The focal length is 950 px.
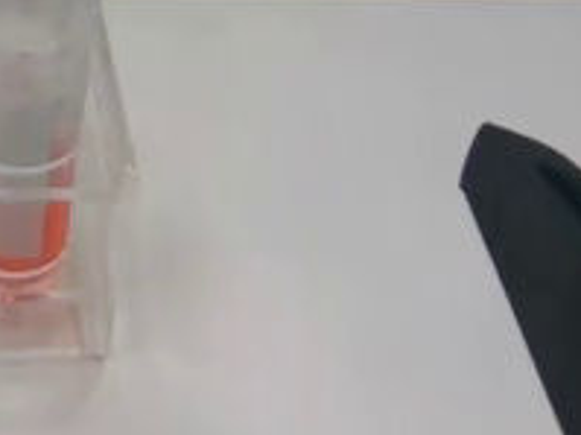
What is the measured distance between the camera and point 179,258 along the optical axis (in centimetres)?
29.1

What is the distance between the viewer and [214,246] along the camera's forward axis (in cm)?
29.7

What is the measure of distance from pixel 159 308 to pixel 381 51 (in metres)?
0.157

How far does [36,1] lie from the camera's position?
180 millimetres

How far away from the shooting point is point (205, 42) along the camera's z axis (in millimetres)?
365

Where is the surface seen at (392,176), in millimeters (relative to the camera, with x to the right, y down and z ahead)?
(32, -14, 337)

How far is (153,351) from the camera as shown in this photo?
0.265 metres

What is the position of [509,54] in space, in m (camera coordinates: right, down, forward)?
(0.080, -0.064, 0.399)

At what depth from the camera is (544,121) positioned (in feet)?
1.237

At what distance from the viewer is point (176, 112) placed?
334 mm

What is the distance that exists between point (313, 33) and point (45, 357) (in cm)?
18.4

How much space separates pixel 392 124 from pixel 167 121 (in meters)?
0.081

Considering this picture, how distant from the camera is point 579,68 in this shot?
0.403 metres

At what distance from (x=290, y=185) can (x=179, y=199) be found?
1.52 inches

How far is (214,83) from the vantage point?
1.148 feet

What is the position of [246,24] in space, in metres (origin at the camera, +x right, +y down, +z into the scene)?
(-0.018, -0.075, 0.377)
